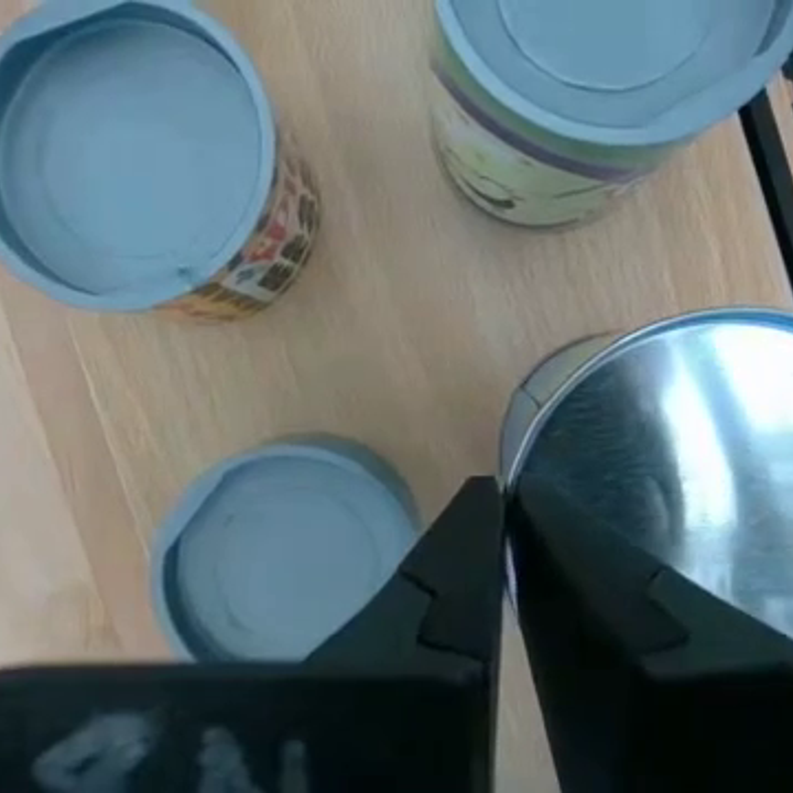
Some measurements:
Q: If every pixel's x is replaced by image width minus x, does the shiny silver can at 730,428 then sit to the left or right of the teal can at 582,84?
a. right b. left
A: b
Q: If a person looks straight into the lens, is the teal can at 582,84 on their right side relative to the shiny silver can at 730,428?
a. no b. yes
A: b
